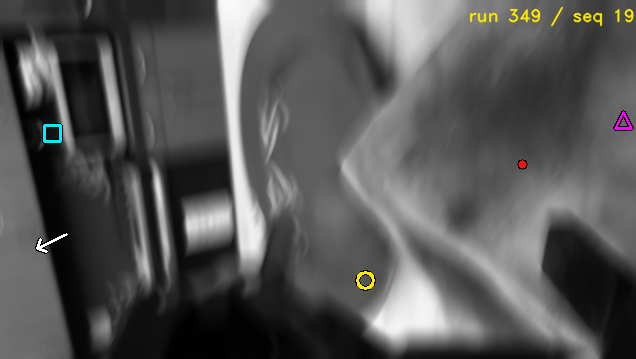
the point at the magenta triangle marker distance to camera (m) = 0.14
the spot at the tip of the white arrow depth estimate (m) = 2.63
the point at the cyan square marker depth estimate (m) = 2.60
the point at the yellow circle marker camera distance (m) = 0.33
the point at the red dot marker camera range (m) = 0.16
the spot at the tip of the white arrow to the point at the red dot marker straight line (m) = 3.00
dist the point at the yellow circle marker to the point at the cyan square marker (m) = 2.75
